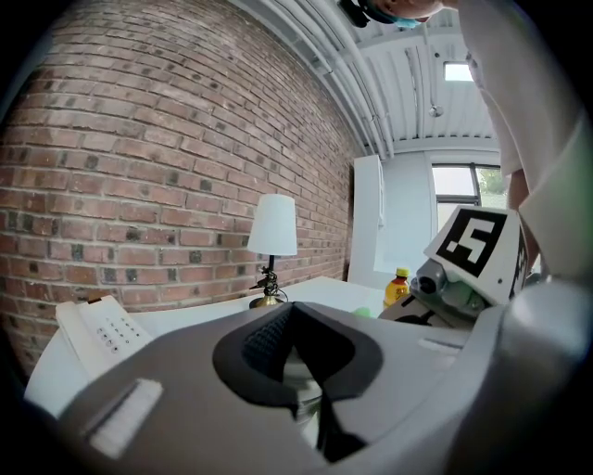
The surface at (271,109) lies at roughly 22.5 in from the camera.
The surface at (313,214) sits 36.1 in from the camera.
The z-distance from the camera to the surface at (216,131) is 15.7 in.
Going straight from the surface at (227,236) to the surface at (415,163) covers 125.7 in.
Of the surface at (345,146) and the surface at (227,236), the one in front from the camera's view is the surface at (227,236).
The distance from the camera to the surface at (415,163) is 76.7 in.
Judging by eye, the surface at (370,167) is 51.4 in from the camera.
